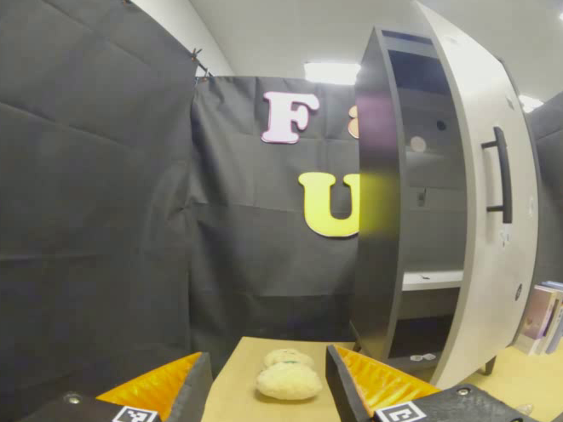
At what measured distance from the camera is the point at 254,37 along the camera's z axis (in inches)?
105.20

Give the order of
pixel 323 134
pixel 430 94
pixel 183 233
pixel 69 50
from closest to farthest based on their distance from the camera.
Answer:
pixel 69 50
pixel 430 94
pixel 183 233
pixel 323 134

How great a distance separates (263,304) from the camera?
1081mm

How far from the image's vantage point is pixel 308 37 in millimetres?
2564

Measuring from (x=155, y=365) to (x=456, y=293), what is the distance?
112.8cm

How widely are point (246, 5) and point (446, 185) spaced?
2.857 metres

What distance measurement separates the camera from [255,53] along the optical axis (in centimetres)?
297.7

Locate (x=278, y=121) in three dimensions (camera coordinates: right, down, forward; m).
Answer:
(-0.007, -0.533, 1.355)

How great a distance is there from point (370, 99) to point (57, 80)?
92.9 centimetres

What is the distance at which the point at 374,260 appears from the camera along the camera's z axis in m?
0.658

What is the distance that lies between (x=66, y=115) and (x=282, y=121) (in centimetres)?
103.3

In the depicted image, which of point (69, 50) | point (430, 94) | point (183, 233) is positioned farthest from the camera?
point (183, 233)

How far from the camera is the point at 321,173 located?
128.0cm

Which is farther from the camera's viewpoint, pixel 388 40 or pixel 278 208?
pixel 278 208

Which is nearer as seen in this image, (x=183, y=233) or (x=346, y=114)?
(x=183, y=233)

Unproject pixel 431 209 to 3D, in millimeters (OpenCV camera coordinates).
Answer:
(466, -3, 754)

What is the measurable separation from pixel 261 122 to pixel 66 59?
996mm

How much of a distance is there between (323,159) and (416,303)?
0.862 meters

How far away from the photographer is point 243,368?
663mm

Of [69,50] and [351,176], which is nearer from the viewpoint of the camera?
[69,50]

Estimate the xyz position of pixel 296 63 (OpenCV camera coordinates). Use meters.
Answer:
(0.248, -2.228, 3.137)

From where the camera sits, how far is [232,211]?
112.3 centimetres

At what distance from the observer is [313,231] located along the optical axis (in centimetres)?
114.7
